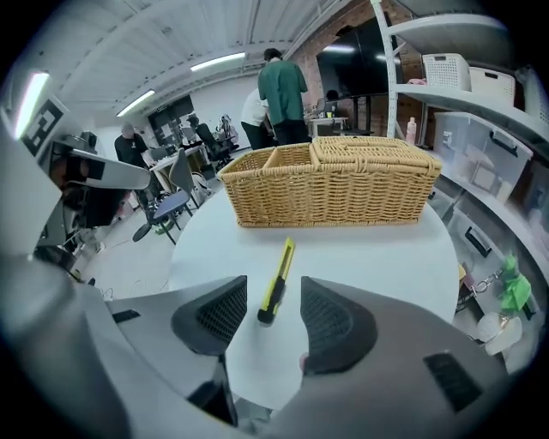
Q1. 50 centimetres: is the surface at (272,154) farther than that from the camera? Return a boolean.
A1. false

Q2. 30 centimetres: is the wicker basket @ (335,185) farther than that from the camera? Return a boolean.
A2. false

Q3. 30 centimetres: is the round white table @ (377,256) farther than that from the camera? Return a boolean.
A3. false

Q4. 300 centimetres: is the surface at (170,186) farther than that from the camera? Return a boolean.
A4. false

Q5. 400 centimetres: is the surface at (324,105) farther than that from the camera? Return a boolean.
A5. false

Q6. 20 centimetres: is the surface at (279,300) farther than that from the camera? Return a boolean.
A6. false

